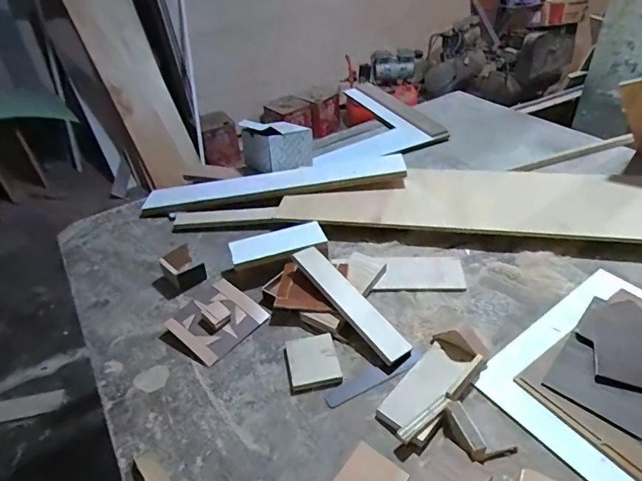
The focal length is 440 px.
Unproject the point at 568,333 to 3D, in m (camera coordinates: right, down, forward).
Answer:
(0.354, 0.133, 0.630)

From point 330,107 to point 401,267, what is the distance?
7.411ft

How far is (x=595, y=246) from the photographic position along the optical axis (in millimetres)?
763

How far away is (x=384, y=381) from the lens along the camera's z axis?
0.599m

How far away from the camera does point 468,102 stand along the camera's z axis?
1290 mm

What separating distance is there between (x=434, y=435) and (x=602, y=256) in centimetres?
45.9

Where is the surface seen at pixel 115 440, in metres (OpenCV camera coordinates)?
(-0.263, 0.255, 0.563)

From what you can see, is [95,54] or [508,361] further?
[95,54]

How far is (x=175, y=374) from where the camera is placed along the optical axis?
2.074 ft

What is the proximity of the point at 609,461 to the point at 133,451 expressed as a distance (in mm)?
565

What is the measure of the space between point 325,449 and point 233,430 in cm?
12.0

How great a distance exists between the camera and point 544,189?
0.836 meters

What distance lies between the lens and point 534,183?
33.63 inches

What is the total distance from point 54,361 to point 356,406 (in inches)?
60.98

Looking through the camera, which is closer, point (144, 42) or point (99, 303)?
point (99, 303)

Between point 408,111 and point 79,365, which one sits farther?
point 79,365

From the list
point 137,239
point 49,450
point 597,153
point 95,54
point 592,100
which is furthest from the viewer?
point 95,54

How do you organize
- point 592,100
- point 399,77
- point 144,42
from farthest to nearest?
point 399,77 → point 144,42 → point 592,100

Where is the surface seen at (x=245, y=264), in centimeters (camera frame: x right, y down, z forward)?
(-12.9, 4.1, 75.3)

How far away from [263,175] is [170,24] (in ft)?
5.753

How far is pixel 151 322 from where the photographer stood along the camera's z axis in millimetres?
728

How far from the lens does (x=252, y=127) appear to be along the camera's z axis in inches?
40.10

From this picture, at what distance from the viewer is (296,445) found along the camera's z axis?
1.776 feet
